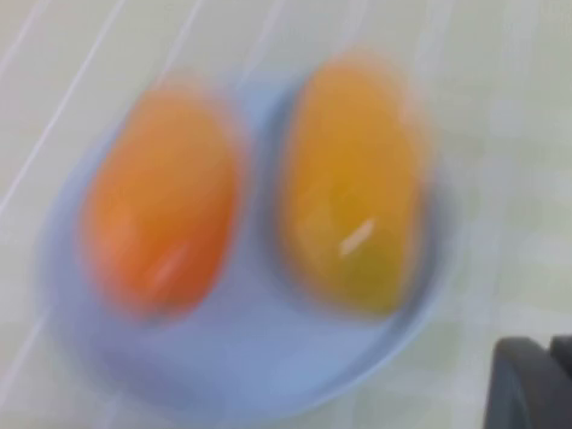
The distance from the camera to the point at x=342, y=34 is 21 inches.
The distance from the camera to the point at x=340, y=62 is 20 inches.
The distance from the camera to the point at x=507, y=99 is 19 inches.
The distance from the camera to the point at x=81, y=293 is 15 inches.
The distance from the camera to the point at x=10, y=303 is 15 inches.
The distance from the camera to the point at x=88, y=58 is 20 inches.
